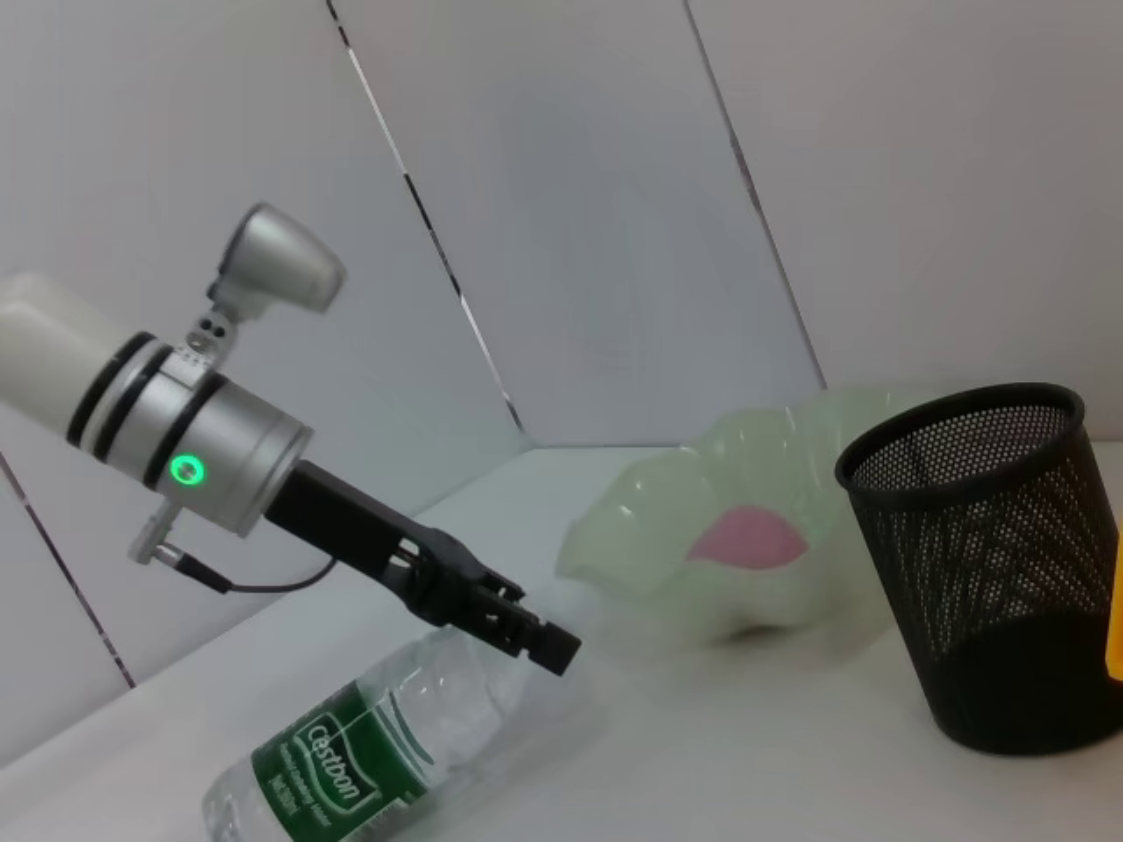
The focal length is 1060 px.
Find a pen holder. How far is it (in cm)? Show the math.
Location: (992, 562)
Opposite edges: (948, 397), (1044, 755)
Apparent span = sqrt((1044 - 948)^2 + (755 - 397)^2) = 371 px
Physical span: about 12.9 cm
Depth = focal length * physical span / apparent span = 1060 * 12.9 / 371 = 36.9 cm
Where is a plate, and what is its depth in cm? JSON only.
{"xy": [615, 546], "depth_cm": 58.8}
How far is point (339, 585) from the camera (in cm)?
87.5
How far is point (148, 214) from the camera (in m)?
0.85
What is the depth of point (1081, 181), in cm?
49.8
